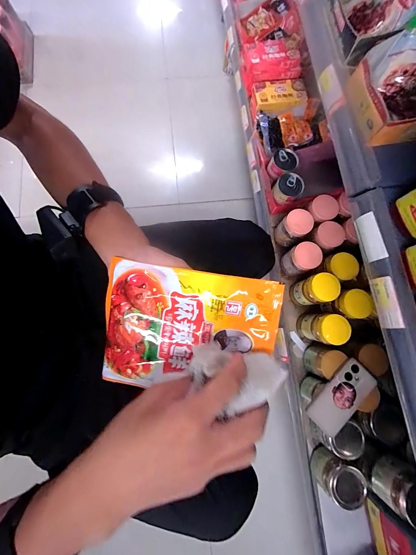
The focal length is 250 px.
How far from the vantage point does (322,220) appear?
0.67 meters

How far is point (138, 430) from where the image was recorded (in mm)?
177

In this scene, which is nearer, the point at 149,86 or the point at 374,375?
the point at 374,375

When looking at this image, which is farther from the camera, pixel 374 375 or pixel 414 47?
pixel 374 375

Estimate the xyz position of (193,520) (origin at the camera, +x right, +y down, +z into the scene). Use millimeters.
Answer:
(-25, 387, 415)

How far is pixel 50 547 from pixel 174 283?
0.691 feet

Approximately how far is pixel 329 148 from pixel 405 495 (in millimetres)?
843

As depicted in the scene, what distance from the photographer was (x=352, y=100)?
1.408 feet

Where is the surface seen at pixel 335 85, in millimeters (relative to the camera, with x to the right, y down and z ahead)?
(238, -361, 455)

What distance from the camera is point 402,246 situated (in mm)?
379

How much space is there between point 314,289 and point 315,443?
0.41 m

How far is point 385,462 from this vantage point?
0.56m

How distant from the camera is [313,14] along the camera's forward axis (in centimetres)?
49.2

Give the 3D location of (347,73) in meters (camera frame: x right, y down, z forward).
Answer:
(0.254, -0.374, 0.444)

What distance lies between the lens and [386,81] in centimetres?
40.1

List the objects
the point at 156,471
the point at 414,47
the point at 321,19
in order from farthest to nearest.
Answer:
the point at 321,19, the point at 414,47, the point at 156,471

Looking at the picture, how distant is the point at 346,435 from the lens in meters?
0.64

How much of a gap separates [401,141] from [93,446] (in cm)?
59.3

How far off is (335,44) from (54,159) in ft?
1.79

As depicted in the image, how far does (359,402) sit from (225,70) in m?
1.40

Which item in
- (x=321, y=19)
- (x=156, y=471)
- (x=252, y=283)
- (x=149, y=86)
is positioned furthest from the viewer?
(x=149, y=86)

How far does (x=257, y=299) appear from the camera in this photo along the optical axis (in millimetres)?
249

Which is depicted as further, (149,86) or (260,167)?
(149,86)
